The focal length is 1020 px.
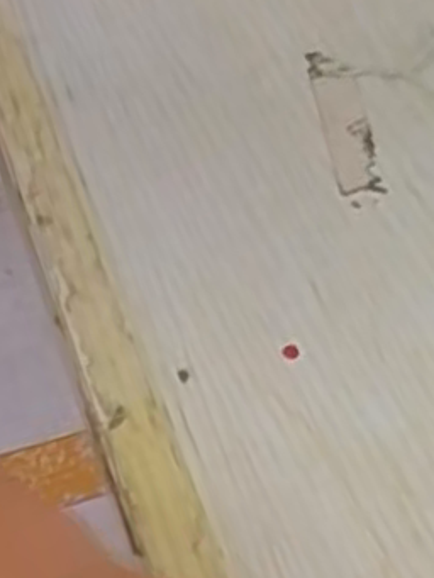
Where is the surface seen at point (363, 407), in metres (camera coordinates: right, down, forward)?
(0.041, 0.033, 0.285)

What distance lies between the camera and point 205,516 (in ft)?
0.85

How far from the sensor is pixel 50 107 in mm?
338

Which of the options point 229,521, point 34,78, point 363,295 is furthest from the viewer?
point 34,78

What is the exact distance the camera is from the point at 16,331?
1178 millimetres

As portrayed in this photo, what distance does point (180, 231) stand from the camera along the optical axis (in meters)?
0.31

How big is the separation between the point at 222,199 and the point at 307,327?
0.05 metres

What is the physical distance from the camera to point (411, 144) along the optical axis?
0.34 meters

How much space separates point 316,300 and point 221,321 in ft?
0.10

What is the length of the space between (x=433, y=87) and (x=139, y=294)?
0.465 ft

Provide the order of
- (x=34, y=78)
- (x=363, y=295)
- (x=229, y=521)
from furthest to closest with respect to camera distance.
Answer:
(x=34, y=78)
(x=363, y=295)
(x=229, y=521)

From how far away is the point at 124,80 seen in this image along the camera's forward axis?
354 mm

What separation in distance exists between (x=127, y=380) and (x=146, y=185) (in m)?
0.07

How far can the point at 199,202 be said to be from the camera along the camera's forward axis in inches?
12.64

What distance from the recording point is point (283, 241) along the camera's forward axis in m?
0.32

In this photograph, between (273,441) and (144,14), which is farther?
(144,14)

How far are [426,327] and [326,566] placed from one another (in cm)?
7.9

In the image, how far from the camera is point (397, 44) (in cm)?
37.4

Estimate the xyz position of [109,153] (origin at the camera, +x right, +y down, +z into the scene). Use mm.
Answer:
(-35, -45, 332)

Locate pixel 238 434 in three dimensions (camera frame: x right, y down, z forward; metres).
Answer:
(0.006, 0.039, 0.276)

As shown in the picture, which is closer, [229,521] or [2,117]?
[229,521]

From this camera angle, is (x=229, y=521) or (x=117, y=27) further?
(x=117, y=27)

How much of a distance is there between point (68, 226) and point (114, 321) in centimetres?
3.8
